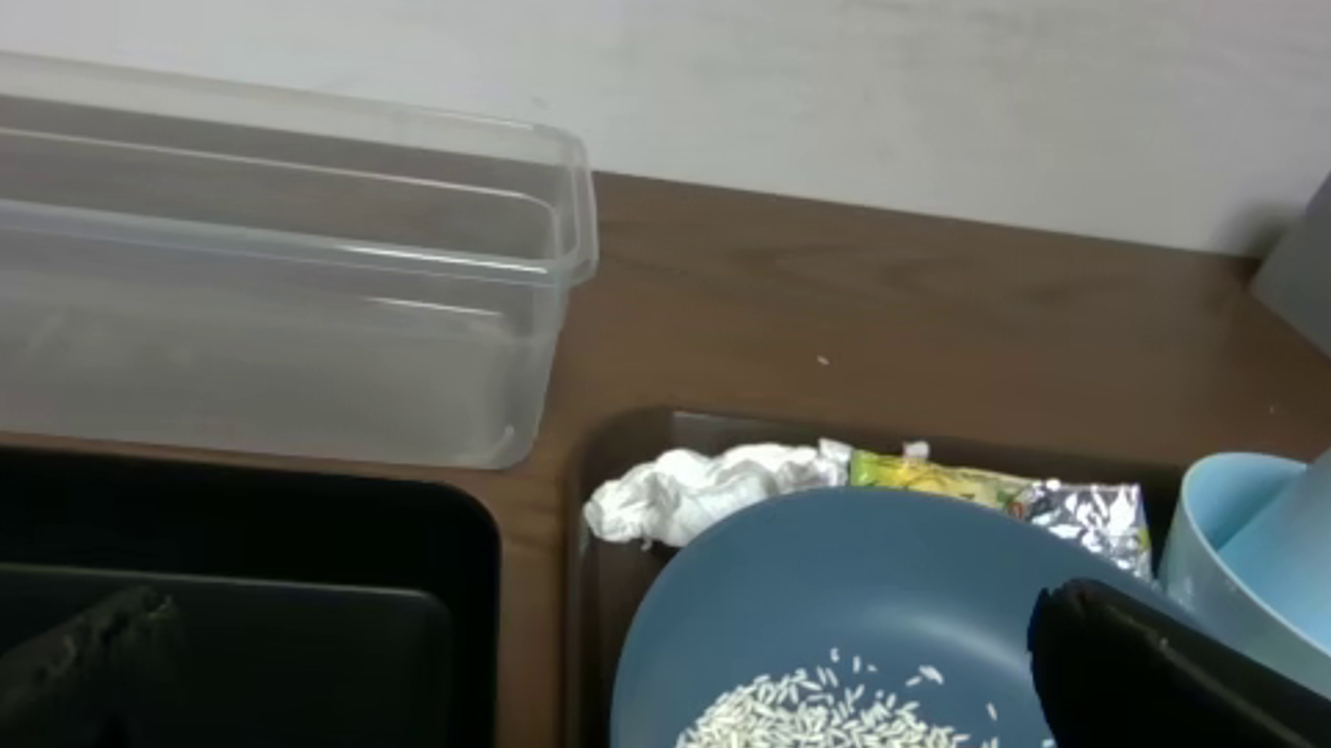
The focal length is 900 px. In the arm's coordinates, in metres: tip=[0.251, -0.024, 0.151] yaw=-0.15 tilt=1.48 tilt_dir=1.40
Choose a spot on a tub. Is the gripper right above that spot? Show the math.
Tub: at (131, 258)
Where the gripper would land: below the picture
Gap right in the picture ≈ -0.141 m
Gap up in the picture ≈ 0.194 m
Picture right, in the arm's axes = (cos(yaw), sin(yaw)) = (cos(-0.15), sin(-0.15)) = (0.989, -0.149)
Picture up, in the arm's axes = (-sin(yaw), cos(yaw)) = (0.149, 0.989)
Move = gap right * picture right + gap up * picture up = -0.141 * (0.989, -0.149) + 0.194 * (0.149, 0.989) = (-0.111, 0.213) m
Target = tip + move = (0.251, -0.024) + (-0.111, 0.213) = (0.140, 0.189) m
Distance to move = sqrt((-0.111)^2 + 0.213^2) = 0.240 m
Lined up (within 0.02 m)? 0.240 >= 0.02, so no
